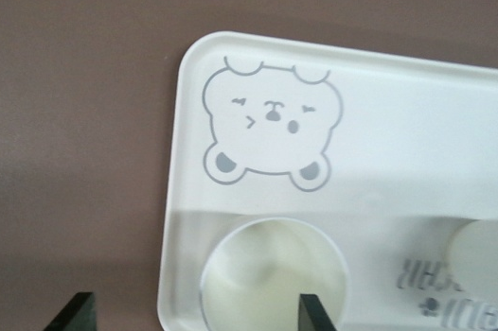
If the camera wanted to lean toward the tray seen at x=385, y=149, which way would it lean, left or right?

Right

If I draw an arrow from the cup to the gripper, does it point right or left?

Left

